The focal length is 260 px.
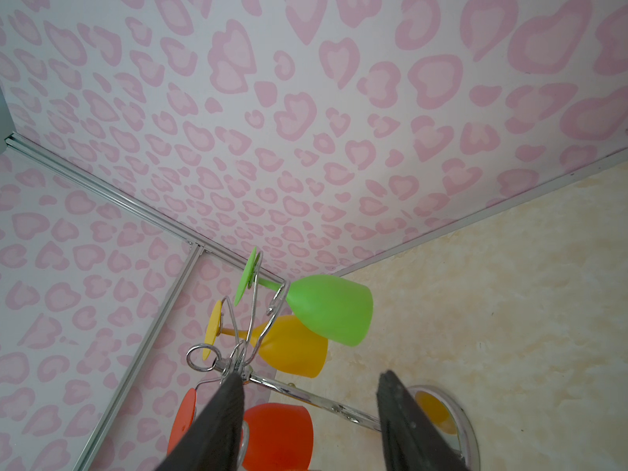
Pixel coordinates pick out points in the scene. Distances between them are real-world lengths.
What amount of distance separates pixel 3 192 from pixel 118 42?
569 mm

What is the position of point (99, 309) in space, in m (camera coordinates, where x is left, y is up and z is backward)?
(0.597, -0.193, -0.715)

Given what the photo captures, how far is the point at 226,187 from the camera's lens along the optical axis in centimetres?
68.3

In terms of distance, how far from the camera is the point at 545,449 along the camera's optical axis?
29.5 cm

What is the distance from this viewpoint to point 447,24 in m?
0.329

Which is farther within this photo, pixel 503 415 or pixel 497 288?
pixel 497 288

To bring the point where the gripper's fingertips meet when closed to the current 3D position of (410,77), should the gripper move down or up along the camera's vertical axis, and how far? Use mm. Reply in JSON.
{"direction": "up", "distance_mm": 264}

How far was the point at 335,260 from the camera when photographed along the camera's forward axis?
81.6 cm

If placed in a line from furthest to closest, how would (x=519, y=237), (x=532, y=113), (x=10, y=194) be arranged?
(x=10, y=194) > (x=519, y=237) > (x=532, y=113)

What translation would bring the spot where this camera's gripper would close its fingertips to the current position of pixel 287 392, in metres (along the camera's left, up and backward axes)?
(0.024, -0.099, -0.174)

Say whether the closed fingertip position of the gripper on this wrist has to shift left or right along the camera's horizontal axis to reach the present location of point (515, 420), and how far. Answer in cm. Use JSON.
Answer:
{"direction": "right", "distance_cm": 24.9}

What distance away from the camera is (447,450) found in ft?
0.203

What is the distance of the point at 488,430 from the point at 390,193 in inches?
15.23

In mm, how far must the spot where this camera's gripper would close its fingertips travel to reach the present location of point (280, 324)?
306

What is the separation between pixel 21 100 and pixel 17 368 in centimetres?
59.8

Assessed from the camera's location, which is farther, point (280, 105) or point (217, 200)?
point (217, 200)

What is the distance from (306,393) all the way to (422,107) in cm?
40.4

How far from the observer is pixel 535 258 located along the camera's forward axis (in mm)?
393

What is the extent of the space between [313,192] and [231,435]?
55.5 centimetres

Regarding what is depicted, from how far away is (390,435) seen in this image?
0.081 m

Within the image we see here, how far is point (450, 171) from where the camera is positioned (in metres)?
0.482

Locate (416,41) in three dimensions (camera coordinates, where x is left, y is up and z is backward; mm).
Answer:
(-133, 238, -350)

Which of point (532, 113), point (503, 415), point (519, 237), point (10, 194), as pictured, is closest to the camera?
point (503, 415)

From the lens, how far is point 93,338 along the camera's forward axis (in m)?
0.690

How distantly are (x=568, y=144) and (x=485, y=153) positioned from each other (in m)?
0.102

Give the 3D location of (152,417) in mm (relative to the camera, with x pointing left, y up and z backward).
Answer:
(443, -466, -707)

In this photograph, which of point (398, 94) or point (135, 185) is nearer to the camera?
point (398, 94)
